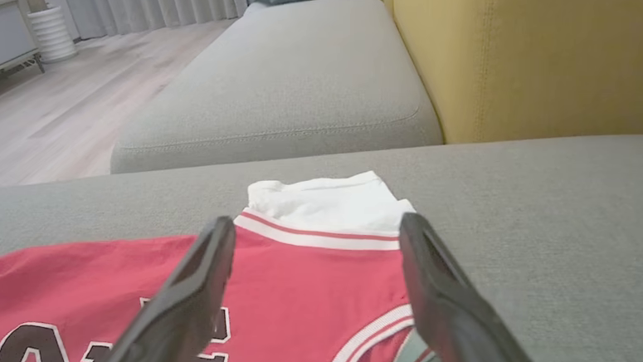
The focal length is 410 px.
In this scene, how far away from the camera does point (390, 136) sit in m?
0.64

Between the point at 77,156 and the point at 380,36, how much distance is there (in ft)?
3.98

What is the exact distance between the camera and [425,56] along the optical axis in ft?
2.59

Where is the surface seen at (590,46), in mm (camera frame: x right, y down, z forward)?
(316, -158, 487)

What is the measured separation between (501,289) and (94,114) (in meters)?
2.07

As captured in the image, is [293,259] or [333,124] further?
[333,124]

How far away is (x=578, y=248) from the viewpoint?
28.9 cm

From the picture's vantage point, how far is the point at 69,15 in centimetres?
374.4

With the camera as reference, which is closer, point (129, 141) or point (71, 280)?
point (71, 280)

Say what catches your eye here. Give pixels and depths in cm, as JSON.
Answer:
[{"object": "yellow sofa", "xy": [568, 4], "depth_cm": 46.8}]

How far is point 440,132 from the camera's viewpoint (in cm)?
66.7

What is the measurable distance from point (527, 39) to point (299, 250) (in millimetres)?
392

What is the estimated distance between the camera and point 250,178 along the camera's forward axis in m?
0.44

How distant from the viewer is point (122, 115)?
1833mm

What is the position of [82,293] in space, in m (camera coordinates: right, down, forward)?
(-0.181, 0.085, 0.299)

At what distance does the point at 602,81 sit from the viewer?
1.661 ft

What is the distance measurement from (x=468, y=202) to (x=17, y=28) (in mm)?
3314

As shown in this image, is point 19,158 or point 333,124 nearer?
point 333,124
